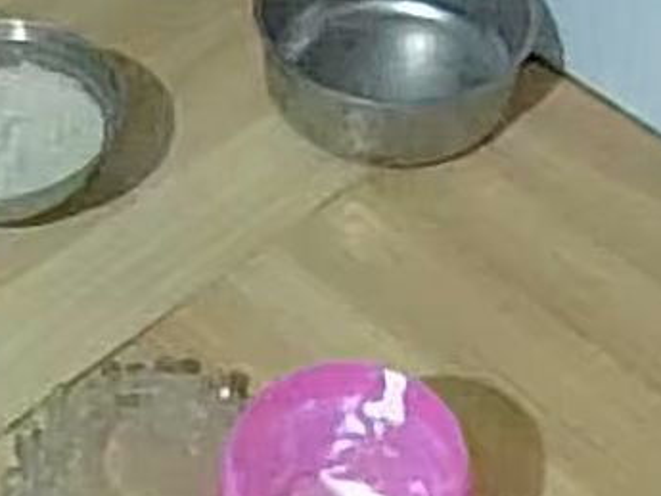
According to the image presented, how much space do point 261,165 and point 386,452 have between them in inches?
9.15

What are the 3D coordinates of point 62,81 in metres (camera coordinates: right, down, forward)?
(-0.142, -0.088, 0.771)

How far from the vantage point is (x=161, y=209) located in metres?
0.785

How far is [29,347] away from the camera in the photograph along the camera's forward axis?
0.718 m

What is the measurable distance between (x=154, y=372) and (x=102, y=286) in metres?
0.082

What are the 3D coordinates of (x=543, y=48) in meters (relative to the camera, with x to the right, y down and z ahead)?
(0.123, -0.114, 0.846)

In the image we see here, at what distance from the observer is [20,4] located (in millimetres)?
886

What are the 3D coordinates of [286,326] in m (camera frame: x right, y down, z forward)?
(-0.022, 0.039, 0.714)

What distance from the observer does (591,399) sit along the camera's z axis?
695 mm

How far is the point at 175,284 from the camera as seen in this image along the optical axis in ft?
2.455

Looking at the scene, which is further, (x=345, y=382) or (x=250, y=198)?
(x=250, y=198)

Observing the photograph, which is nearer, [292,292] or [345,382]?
[345,382]

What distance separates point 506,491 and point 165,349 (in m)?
0.178

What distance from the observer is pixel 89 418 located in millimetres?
674

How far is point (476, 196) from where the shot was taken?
30.81 inches

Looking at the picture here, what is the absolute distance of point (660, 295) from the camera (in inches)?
29.15

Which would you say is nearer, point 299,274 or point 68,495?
point 68,495

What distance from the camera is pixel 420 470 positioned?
2.009 feet

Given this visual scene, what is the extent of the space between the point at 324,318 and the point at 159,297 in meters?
0.089

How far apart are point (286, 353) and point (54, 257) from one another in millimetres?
150

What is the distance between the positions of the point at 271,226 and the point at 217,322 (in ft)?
0.259
